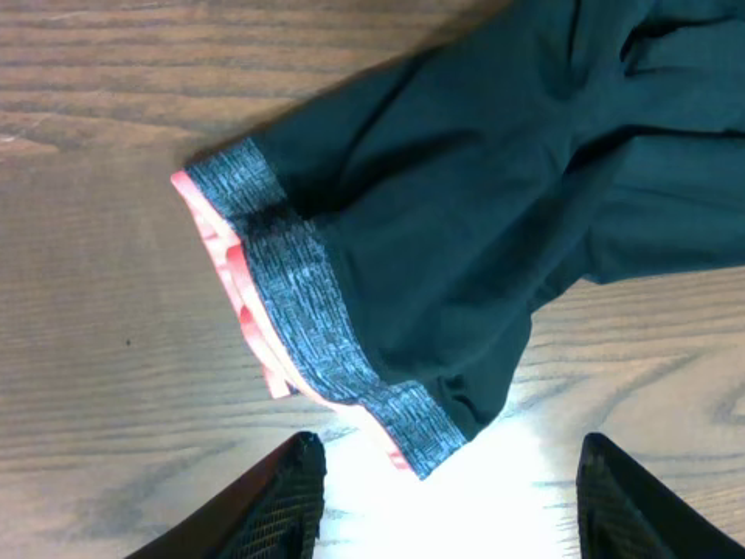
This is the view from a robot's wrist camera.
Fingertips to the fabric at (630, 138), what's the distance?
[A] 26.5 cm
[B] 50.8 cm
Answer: [A] 26.5 cm
